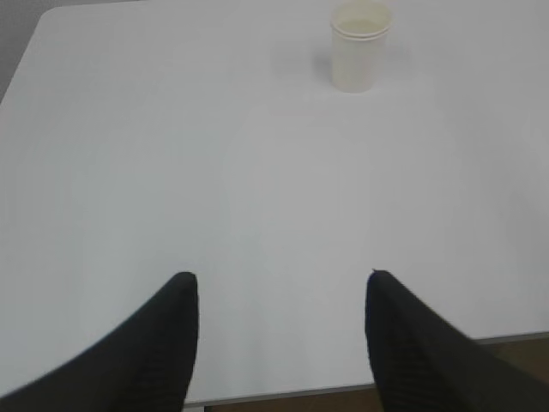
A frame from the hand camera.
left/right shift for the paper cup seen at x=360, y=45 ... 7.7 cm right
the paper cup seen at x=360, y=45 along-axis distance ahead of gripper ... 32.3 cm
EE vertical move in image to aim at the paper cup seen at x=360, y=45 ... up
